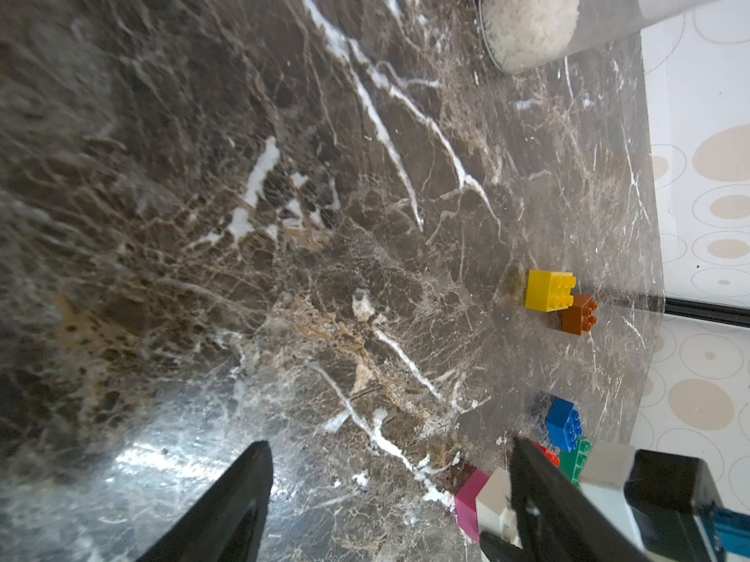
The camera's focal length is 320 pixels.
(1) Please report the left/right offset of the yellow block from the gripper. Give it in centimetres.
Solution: 13.4 centimetres right.
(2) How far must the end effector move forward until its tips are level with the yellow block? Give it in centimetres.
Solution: Roughly 16.8 centimetres.
